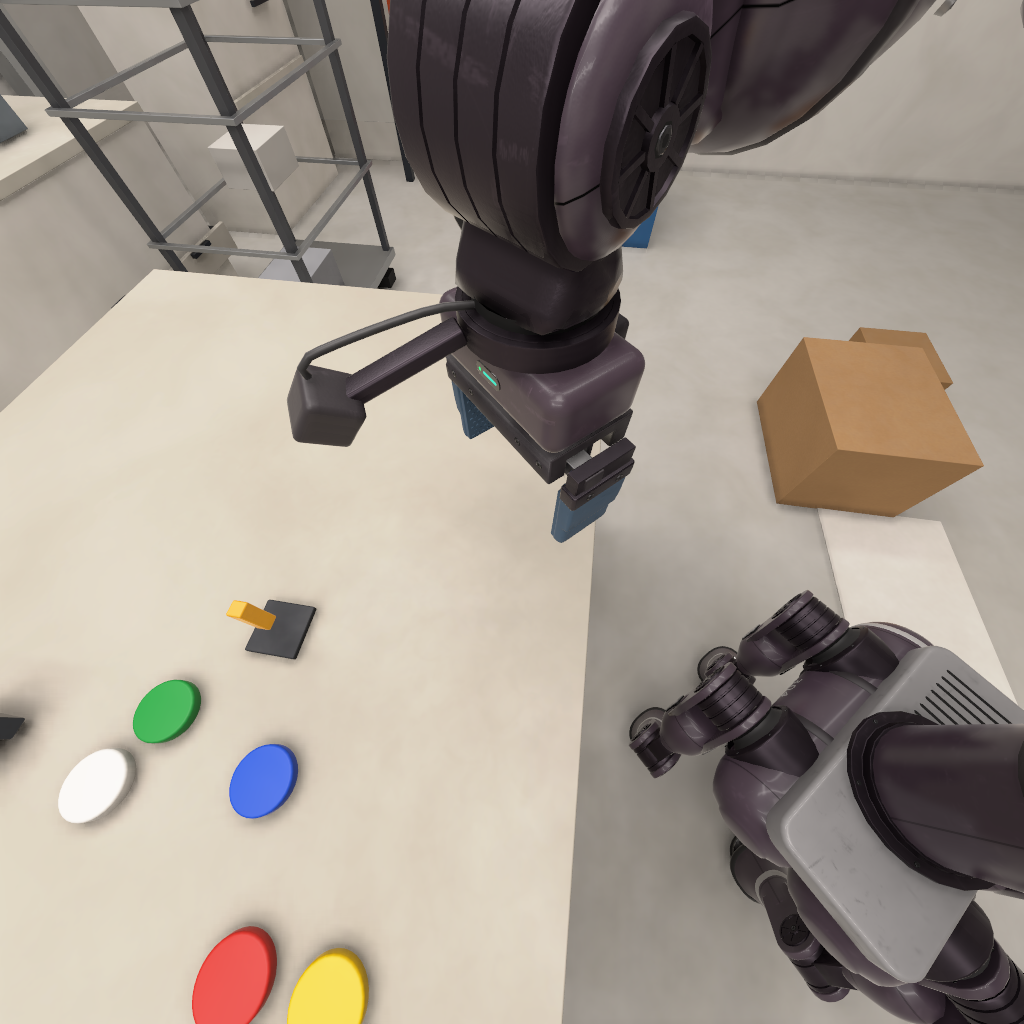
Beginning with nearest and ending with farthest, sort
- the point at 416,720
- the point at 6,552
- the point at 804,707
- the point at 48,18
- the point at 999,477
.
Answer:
the point at 416,720
the point at 6,552
the point at 804,707
the point at 999,477
the point at 48,18

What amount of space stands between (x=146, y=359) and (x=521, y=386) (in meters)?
0.87

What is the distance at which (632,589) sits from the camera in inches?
50.89

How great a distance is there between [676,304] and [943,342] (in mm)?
1247

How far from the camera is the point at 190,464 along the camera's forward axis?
1.908 ft

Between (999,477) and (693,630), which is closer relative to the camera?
(693,630)

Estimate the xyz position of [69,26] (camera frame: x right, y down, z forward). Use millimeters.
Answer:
(-2859, -3137, 2526)

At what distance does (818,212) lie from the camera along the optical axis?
2.48 metres

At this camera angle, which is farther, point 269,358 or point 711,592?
point 711,592

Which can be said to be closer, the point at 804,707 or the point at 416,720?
the point at 416,720

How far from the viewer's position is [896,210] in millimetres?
2485

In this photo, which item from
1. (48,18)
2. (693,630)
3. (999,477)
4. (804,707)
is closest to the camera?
(804,707)

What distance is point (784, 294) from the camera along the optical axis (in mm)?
2068

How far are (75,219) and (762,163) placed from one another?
12.379 feet

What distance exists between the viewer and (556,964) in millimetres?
325

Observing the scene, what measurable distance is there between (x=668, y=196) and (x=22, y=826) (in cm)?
361.6

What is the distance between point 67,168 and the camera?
4.390 ft

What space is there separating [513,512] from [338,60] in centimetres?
202.4

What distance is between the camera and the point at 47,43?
243.8 centimetres

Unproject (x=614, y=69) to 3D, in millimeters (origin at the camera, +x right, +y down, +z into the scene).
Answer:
(22, -94, 83)

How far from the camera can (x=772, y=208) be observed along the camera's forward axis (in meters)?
2.52

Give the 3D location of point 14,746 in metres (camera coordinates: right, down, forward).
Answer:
(-0.516, 0.243, 0.406)

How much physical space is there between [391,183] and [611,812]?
12.165 feet
